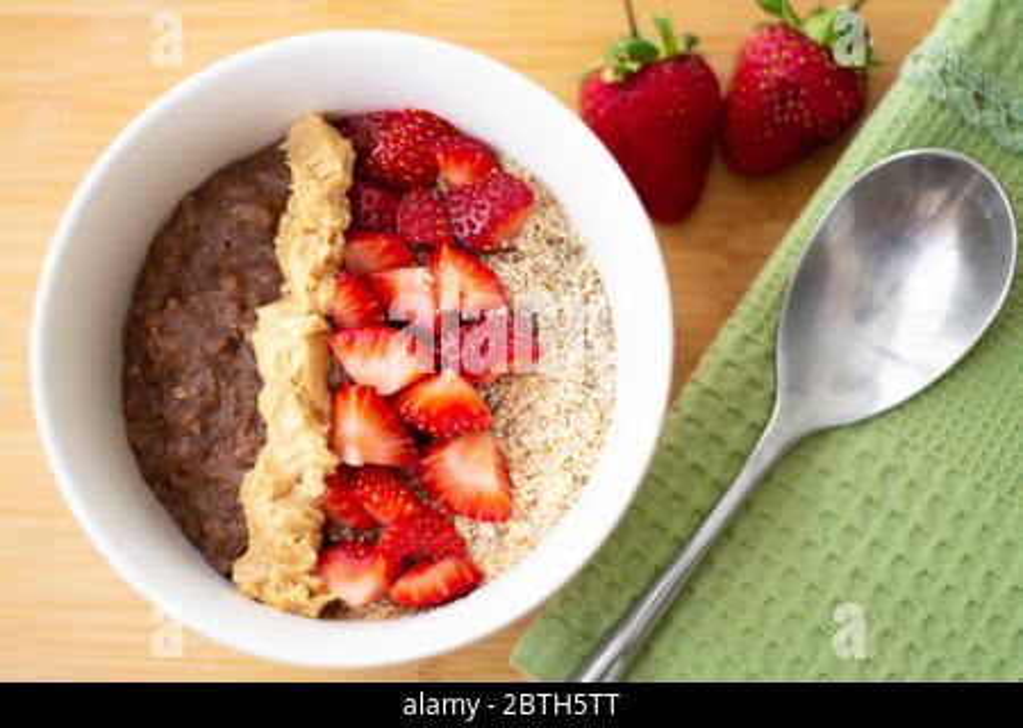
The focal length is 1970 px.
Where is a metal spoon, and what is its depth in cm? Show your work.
Pixel: (862, 328)
Endpoints: (594, 679), (985, 169)
Size in pixels = √((985 − 594)² + (679 − 169)²) = 643 px
Actual size ≈ 16.3 cm
Distance = focal length × actual size ÷ size in pixels = 1970 × 16.3 ÷ 643 = 49.9 cm
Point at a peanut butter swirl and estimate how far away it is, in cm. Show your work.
Pixel: (296, 381)
Endpoints: (278, 608), (319, 117)
Size in pixels = √((319 − 278)² + (608 − 117)²) = 493 px
Actual size ≈ 12.0 cm
Distance = focal length × actual size ÷ size in pixels = 1970 × 12.0 ÷ 493 = 48.0 cm
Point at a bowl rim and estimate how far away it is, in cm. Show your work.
Pixel: (421, 644)
Endpoints: (44, 267), (644, 472)
Size in pixels = √((644 − 44)² + (472 − 267)²) = 634 px
Actual size ≈ 15.0 cm
Distance = focal length × actual size ÷ size in pixels = 1970 × 15.0 ÷ 634 = 46.6 cm
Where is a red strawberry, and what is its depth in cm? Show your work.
Pixel: (380, 358)
Endpoints: (330, 346), (433, 367)
Size in pixels = √((433 − 330)² + (367 − 346)²) = 105 px
Actual size ≈ 2.5 cm
Distance = focal length × actual size ÷ size in pixels = 1970 × 2.5 ÷ 105 = 46.9 cm
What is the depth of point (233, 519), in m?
0.486
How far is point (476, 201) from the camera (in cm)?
48.9
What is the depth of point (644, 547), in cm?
50.6
